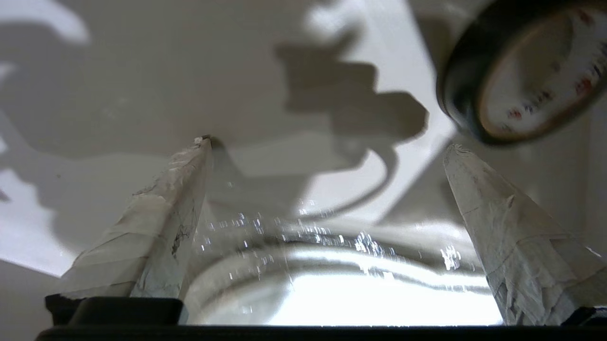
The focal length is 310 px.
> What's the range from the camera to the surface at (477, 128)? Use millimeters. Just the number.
129
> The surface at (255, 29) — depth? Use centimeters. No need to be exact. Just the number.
11
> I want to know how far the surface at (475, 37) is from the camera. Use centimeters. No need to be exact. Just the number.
12
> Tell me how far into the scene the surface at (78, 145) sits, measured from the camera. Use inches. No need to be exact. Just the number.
5
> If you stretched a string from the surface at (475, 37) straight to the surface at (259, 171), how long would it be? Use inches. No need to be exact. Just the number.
4
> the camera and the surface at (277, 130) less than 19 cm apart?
Yes
